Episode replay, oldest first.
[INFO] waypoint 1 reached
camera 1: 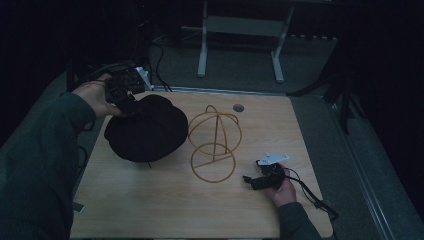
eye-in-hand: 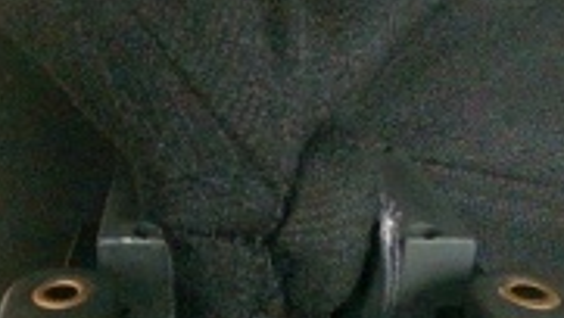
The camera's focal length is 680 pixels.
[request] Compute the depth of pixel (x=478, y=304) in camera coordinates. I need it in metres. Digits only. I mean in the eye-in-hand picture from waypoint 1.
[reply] 0.076
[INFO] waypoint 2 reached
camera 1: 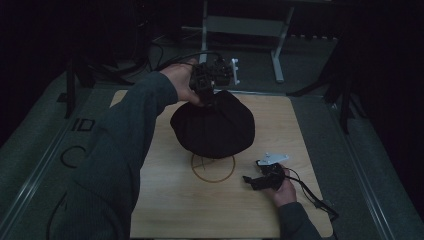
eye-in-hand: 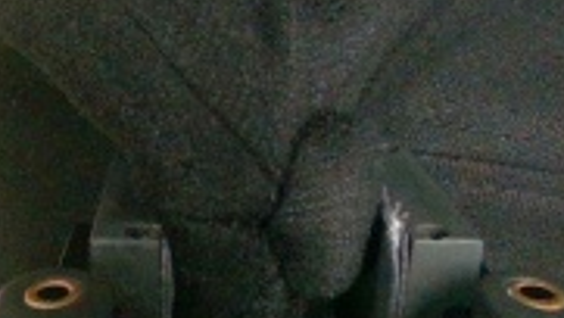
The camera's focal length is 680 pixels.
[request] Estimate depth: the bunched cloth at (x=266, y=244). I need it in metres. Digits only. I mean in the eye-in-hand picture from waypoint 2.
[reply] 0.084
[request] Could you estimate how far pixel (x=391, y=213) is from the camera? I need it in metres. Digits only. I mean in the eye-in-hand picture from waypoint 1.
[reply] 0.085
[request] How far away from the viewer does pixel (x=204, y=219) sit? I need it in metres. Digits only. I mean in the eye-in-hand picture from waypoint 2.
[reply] 0.083
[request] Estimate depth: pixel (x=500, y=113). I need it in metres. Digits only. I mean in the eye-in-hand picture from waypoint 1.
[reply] 0.160
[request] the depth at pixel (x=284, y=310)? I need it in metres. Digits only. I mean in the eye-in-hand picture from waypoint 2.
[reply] 0.086
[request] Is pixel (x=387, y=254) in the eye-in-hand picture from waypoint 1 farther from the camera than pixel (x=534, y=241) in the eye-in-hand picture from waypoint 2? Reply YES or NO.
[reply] NO
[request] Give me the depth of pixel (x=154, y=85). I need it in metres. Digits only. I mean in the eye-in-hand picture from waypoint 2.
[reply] 0.085
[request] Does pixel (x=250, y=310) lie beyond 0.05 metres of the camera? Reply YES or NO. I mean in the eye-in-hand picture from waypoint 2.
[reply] YES
